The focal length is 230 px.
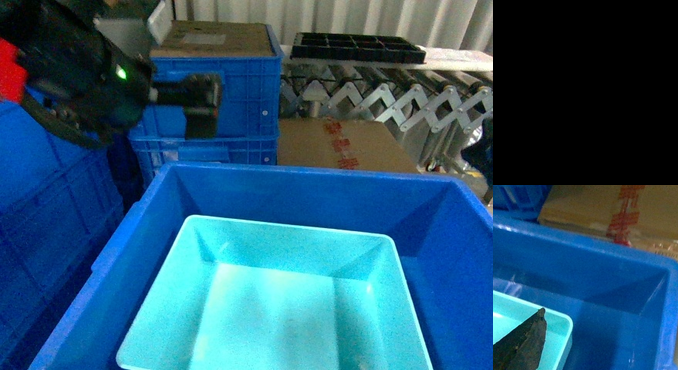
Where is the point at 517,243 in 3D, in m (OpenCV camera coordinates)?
(-0.085, -0.044, 0.300)

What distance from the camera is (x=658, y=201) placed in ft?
1.71

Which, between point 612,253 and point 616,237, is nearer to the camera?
point 612,253

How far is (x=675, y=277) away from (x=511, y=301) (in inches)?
8.36

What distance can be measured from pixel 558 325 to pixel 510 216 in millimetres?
317

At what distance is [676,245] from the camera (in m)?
0.48

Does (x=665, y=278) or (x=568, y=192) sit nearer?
(x=665, y=278)

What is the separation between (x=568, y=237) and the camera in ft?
0.91

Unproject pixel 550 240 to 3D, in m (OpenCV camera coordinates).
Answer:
(-0.042, -0.044, 0.276)

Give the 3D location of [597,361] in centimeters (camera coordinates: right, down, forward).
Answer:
(2.0, 13.8, 37.5)

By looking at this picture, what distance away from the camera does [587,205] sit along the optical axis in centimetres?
52.0

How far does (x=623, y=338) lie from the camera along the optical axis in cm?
38.6

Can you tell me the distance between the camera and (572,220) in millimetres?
504

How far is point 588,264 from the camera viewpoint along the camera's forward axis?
0.961ft

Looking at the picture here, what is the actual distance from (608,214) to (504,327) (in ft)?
1.02

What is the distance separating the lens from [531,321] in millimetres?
94

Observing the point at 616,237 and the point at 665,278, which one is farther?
the point at 616,237

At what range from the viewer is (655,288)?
29.1cm

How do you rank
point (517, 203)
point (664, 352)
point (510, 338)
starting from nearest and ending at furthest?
point (510, 338) < point (664, 352) < point (517, 203)

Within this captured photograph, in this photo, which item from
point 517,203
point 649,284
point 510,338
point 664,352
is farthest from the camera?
point 517,203

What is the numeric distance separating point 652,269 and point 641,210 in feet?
0.97

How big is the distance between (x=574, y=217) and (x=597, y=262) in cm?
25.6

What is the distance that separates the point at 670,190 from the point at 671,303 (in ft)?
1.34
